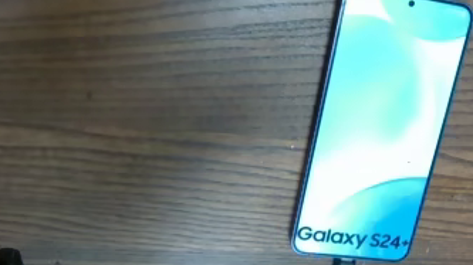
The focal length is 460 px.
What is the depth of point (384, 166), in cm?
26.6
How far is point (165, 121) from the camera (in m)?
0.25
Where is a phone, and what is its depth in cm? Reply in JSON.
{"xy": [401, 30], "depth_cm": 24.7}
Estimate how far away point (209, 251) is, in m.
0.27
